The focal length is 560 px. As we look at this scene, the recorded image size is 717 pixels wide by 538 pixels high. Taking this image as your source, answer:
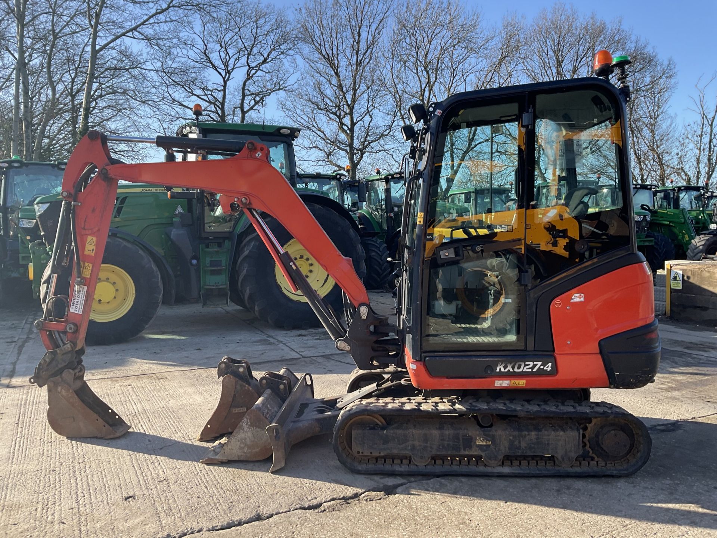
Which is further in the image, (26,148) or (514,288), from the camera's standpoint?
(26,148)

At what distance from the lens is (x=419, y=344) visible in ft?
11.6

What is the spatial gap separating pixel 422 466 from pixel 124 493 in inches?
72.3

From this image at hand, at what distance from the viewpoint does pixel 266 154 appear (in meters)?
4.22

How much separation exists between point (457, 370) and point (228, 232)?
5.37 metres

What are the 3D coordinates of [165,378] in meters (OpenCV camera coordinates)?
(-2.01, 1.14, 5.80)

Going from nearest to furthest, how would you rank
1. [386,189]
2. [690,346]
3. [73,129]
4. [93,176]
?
[93,176]
[690,346]
[386,189]
[73,129]

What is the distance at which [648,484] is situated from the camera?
3486 millimetres

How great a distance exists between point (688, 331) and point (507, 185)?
6.72 meters

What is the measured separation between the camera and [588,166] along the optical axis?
3506 mm

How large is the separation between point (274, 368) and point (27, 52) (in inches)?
722

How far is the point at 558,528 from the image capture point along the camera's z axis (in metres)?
2.96

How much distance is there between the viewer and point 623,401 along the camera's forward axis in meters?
5.10

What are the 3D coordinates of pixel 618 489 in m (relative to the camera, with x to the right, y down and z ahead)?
(1.59, 1.34, 3.40)

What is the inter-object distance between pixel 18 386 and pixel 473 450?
4491mm

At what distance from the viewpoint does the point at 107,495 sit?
3.33 metres

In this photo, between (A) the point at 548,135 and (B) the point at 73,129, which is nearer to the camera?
(A) the point at 548,135

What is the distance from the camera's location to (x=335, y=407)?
4195mm

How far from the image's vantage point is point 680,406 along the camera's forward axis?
5.01 metres

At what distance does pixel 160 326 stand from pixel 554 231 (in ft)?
22.3

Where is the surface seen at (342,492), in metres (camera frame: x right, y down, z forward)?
(-0.10, 1.34, 3.35)

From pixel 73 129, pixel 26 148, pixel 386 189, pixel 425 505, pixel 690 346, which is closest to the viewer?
pixel 425 505

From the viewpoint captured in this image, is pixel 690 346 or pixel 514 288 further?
pixel 690 346
